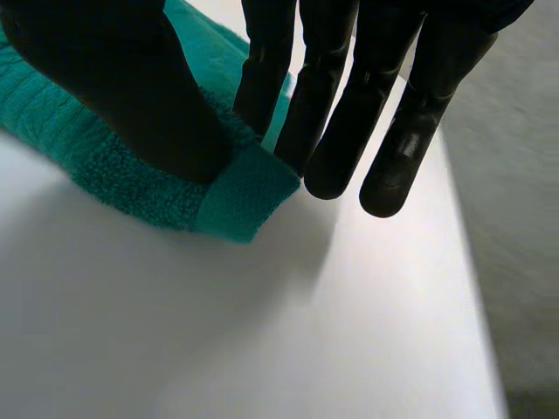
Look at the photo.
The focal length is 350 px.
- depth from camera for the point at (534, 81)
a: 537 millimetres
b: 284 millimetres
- a
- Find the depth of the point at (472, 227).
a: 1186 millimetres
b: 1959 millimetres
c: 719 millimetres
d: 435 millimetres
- c
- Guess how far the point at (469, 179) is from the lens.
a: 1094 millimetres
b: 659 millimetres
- b
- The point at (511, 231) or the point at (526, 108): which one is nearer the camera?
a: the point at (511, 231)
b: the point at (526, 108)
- b
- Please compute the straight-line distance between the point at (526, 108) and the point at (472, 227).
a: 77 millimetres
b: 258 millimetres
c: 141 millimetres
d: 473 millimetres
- b
